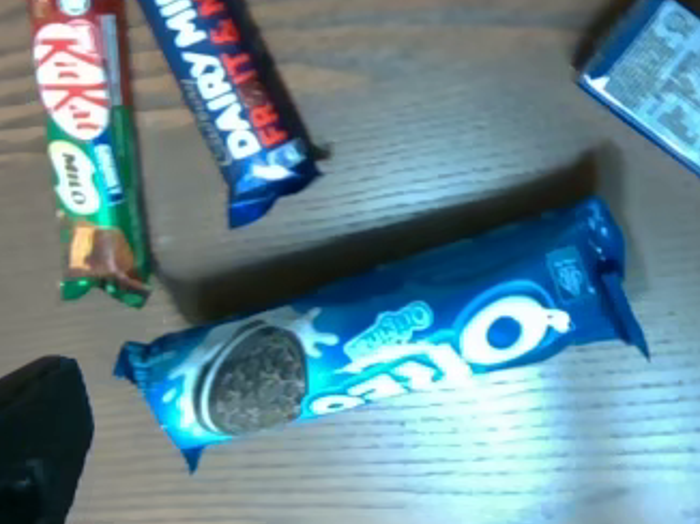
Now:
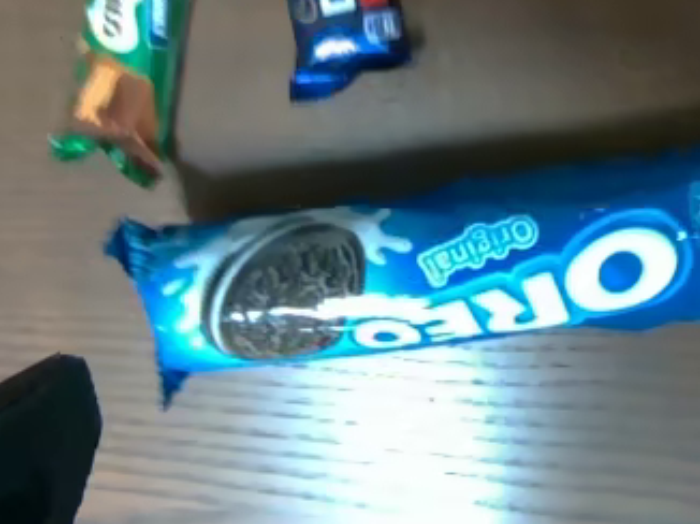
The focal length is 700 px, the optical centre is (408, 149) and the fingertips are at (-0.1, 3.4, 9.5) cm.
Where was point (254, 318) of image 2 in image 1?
[234, 409]
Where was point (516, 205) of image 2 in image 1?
[416, 290]
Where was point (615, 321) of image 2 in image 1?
[510, 365]
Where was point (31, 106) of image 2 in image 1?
[38, 253]
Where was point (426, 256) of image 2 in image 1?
[350, 345]
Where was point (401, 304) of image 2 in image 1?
[339, 383]
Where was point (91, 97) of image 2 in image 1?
[77, 251]
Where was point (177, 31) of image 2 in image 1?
[130, 181]
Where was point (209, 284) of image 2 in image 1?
[195, 388]
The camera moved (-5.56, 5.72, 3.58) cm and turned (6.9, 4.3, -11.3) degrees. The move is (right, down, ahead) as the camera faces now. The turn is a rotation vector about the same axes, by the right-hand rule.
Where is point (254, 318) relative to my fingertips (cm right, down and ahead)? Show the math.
In image 1: (234, 409)
Lens distortion: small
Without the rotation = (234, 409) rotated by (-6.9, -4.3, 11.3) degrees = (106, 469)
Shift in y = 469 - 318 = 151 px
Pixels from centre = 469 - 149 = 320 px
Depth = (focal length * move down - pixels from centre * move ahead) / shift = (700 * 5.72 - 320 * 3.58) / 151 = (4004 - 1145.6) / 151 = 2858.4 / 151 = 18.9 cm
Right of the camera = (x - centre x) * depth / focal length = (254 - 408) * 18.9 / 700 = -4.2 cm
Down from the camera = (y - centre y) * depth / focal length = (318 - 149) * 18.9 / 700 = 4.6 cm
From the fingertips = (right, down, depth) - fingertips = (-4.2, 4.6, 18.9) - (-0.1, 3.4, 9.5) = (-4.1, 1.2, 9.4) cm
Between the fingers? no
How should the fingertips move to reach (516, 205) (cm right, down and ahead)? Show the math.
In image 1: (416, 290)
Lens distortion: small
Without the rotation = (416, 290) rotated by (-6.9, -4.3, 11.3) degrees = (326, 374)
Shift in x = 326 - 516 = -190 px
Pixels from centre = 326 - 408 = -82 px
Depth = (focal length * move right - pixels from centre * move ahead) / shift = (700 * (-5.56) - (-82) * 3.58) / (-190) = (-3892 - (-293.56)) / (-190) = -3598.44 / (-190) = 18.9 cm
Right of the camera = (x - centre x) * depth / focal length = (516 - 408) * 18.9 / 700 = 2.9 cm
Down from the camera = (y - centre y) * depth / focal length = (205 - 149) * 18.9 / 700 = 1.5 cm
From the fingertips = (right, down, depth) - fingertips = (2.9, 1.5, 18.9) - (-0.1, 3.4, 9.5) = (3.0, -1.9, 9.4) cm
Between the fingers? no
